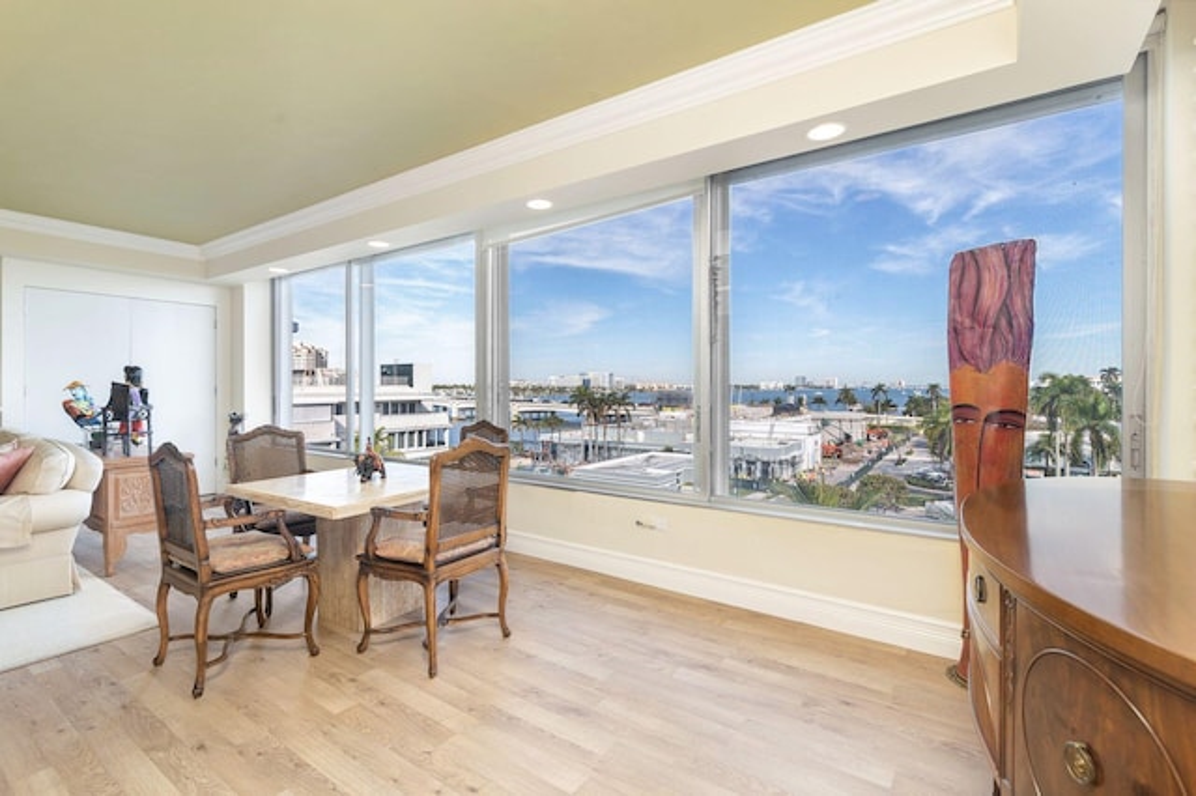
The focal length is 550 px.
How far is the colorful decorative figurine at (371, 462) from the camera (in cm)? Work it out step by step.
Opposite edges: (371, 441), (371, 480)
Actual span: about 21.6 cm
Apparent span = 480 - 441 = 39 px
Distance from the camera = focal length * actual span / apparent span = 550 * 21.6 / 39 = 304.6 cm
